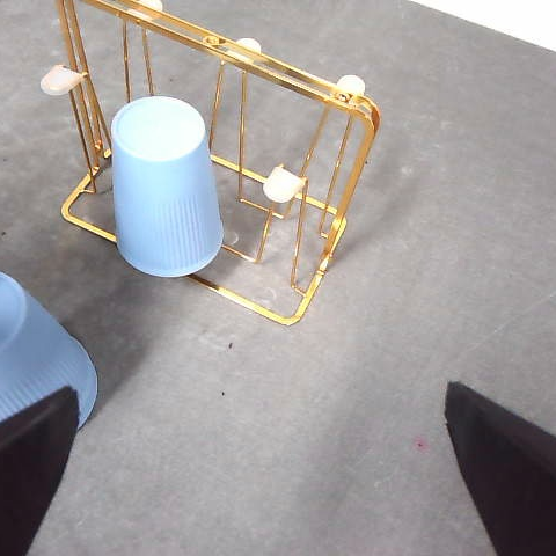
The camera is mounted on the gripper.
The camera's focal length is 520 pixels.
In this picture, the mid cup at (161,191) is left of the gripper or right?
Left.
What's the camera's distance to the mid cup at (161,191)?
32.3 cm.
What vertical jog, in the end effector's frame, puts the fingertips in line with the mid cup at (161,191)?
Up 0.4 cm.
